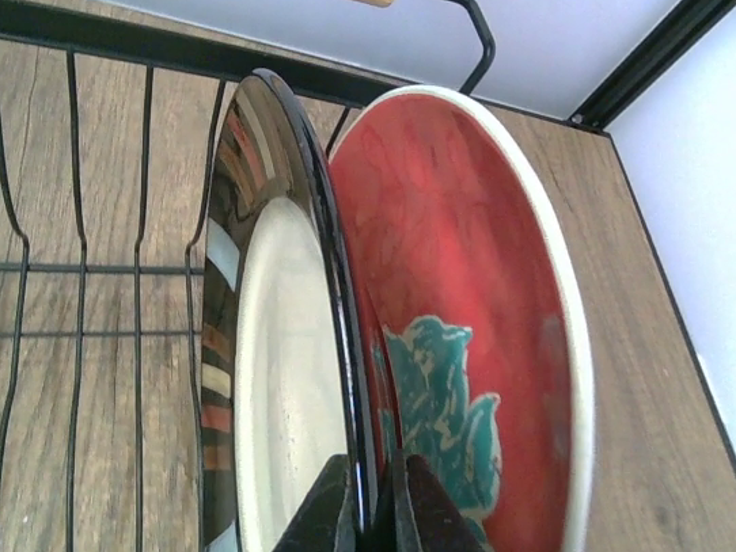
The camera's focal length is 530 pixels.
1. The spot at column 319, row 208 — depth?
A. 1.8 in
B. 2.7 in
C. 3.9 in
C. 3.9 in
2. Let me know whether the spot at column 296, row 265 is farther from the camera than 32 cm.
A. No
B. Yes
A. No
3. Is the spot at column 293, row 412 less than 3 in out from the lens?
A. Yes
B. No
B. No
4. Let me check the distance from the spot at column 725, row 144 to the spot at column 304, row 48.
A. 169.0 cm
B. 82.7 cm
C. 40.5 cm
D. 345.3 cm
C. 40.5 cm
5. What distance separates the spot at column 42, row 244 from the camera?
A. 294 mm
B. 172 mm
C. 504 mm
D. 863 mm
A. 294 mm
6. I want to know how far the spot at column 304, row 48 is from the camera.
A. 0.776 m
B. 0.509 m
B. 0.509 m
